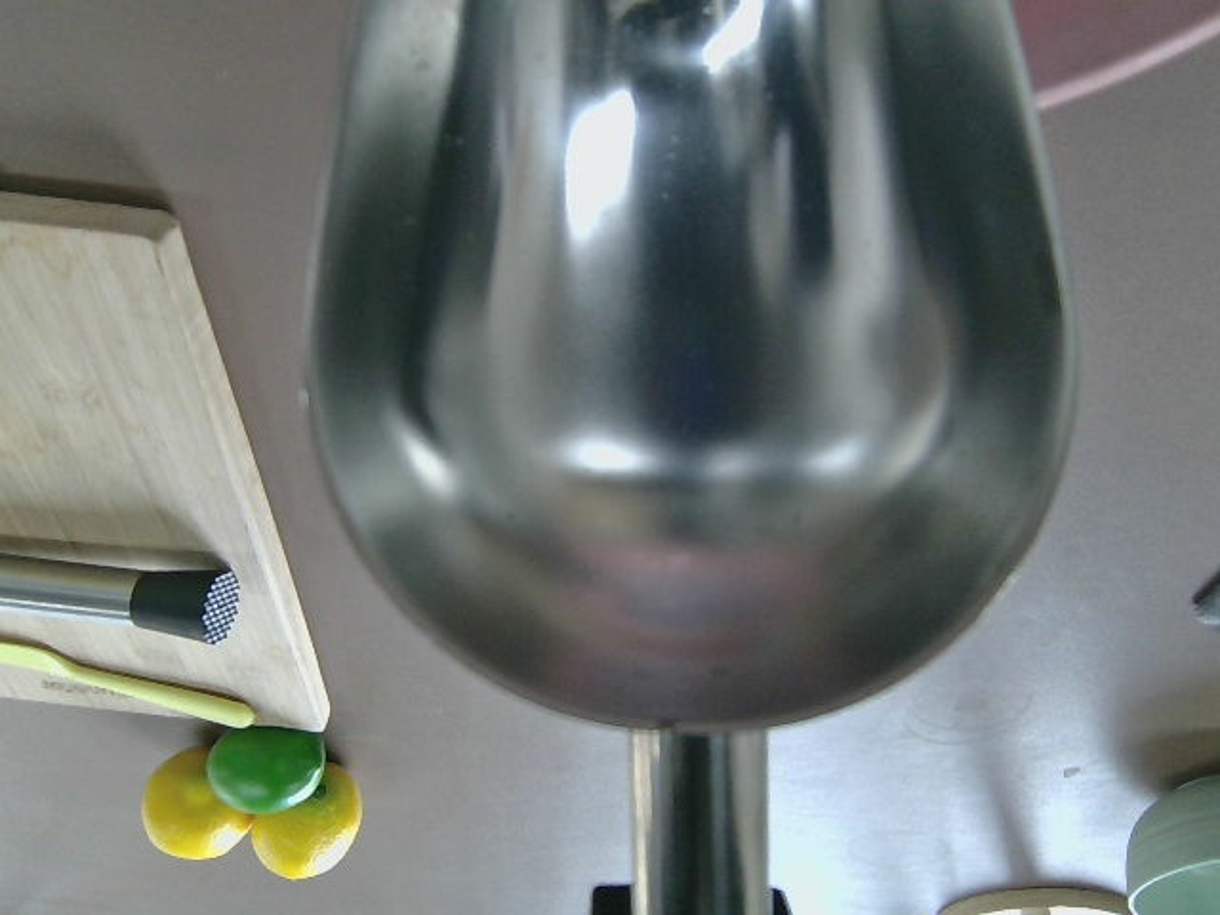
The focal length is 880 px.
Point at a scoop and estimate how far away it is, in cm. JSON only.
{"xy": [692, 370], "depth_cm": 11.4}
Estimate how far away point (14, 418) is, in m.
0.327
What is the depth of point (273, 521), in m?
0.387
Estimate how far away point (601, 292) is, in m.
0.115
